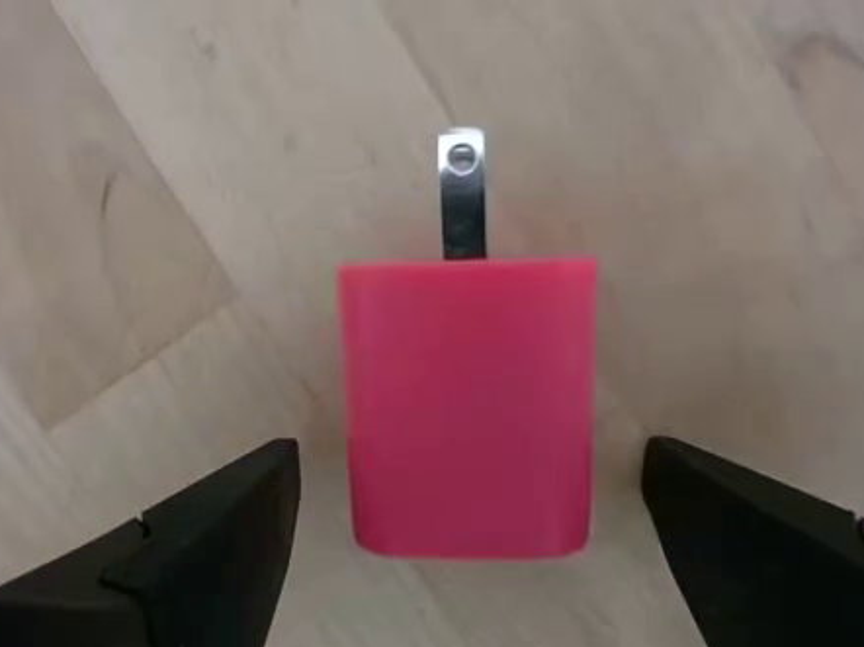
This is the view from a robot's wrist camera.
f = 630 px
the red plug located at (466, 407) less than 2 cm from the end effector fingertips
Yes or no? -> no
